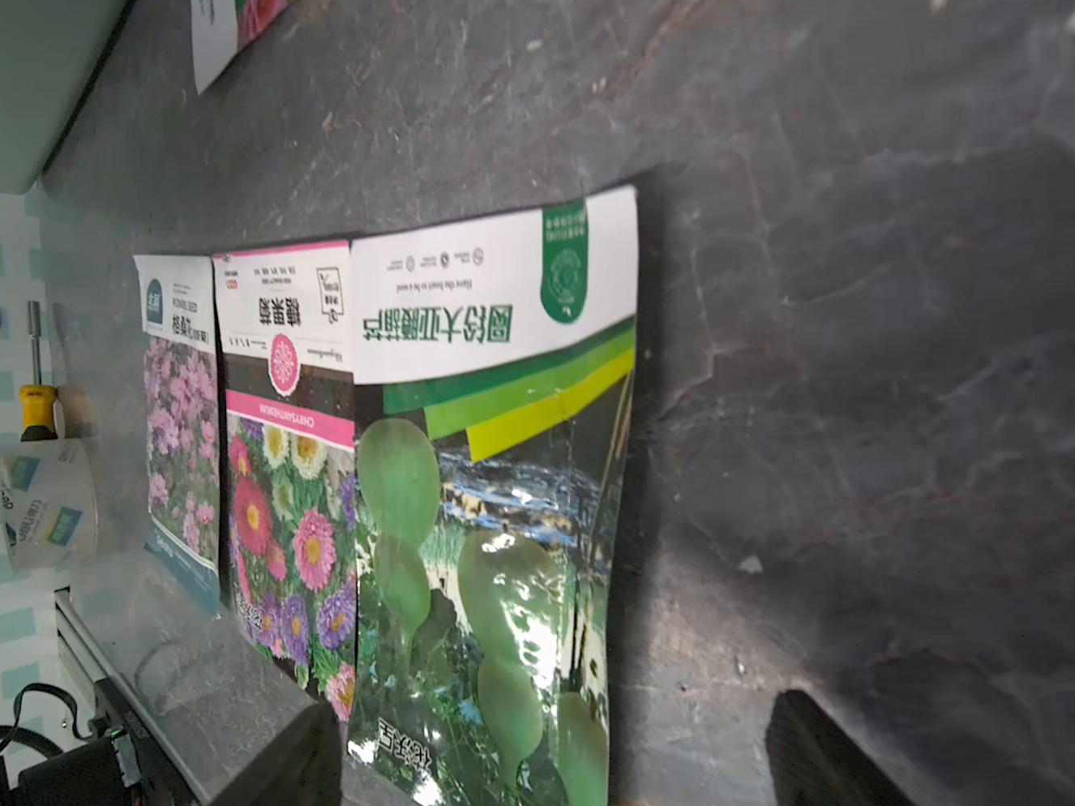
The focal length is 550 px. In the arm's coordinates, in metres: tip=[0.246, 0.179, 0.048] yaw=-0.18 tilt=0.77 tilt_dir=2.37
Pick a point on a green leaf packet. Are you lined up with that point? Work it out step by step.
Green leaf packet: pixel (490, 304)
Where the gripper would land, going straight down: (663, 662)
Error right in the picture ≈ -0.051 m
Error up in the picture ≈ 0.080 m
Picture right, in the arm's axes = (cos(yaw), sin(yaw)) = (cos(-0.18), sin(-0.18)) = (0.984, -0.179)
Picture up, in the arm's axes = (-sin(yaw), cos(yaw)) = (0.179, 0.984)
Move = error right * picture right + error up * picture up = -0.051 * (0.984, -0.179) + 0.080 * (0.179, 0.984) = (-0.036, 0.088) m
New position = tip + move = (0.246, 0.179) + (-0.036, 0.088) = (0.210, 0.267) m
Distance to move = sqrt((-0.036)^2 + 0.088^2) = 0.095 m
Lined up (within 0.02 m)? 0.095 >= 0.02, so no
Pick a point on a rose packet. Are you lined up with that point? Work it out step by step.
Rose packet: pixel (171, 277)
Where the gripper would land, going straight down: (663, 662)
Error right in the picture ≈ -0.294 m
Error up in the picture ≈ 0.117 m
Picture right, in the arm's axes = (cos(yaw), sin(yaw)) = (cos(-0.18), sin(-0.18)) = (0.984, -0.179)
Picture up, in the arm's axes = (-sin(yaw), cos(yaw)) = (0.179, 0.984)
Move = error right * picture right + error up * picture up = -0.294 * (0.984, -0.179) + 0.117 * (0.179, 0.984) = (-0.268, 0.168) m
New position = tip + move = (0.246, 0.179) + (-0.268, 0.168) = (-0.022, 0.347) m
Distance to move = sqrt((-0.268)^2 + 0.168^2) = 0.316 m
Lined up (within 0.02 m)? 0.316 >= 0.02, so no
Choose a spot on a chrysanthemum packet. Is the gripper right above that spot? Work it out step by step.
Chrysanthemum packet: pixel (280, 287)
Where the gripper would land, going straight down: (663, 662)
Error right in the picture ≈ -0.170 m
Error up in the picture ≈ 0.099 m
Picture right, in the arm's axes = (cos(yaw), sin(yaw)) = (cos(-0.18), sin(-0.18)) = (0.984, -0.179)
Picture up, in the arm's axes = (-sin(yaw), cos(yaw)) = (0.179, 0.984)
Move = error right * picture right + error up * picture up = -0.170 * (0.984, -0.179) + 0.099 * (0.179, 0.984) = (-0.150, 0.128) m
New position = tip + move = (0.246, 0.179) + (-0.150, 0.128) = (0.096, 0.307) m
Distance to move = sqrt((-0.150)^2 + 0.128^2) = 0.197 m
Lined up (within 0.02 m)? 0.197 >= 0.02, so no
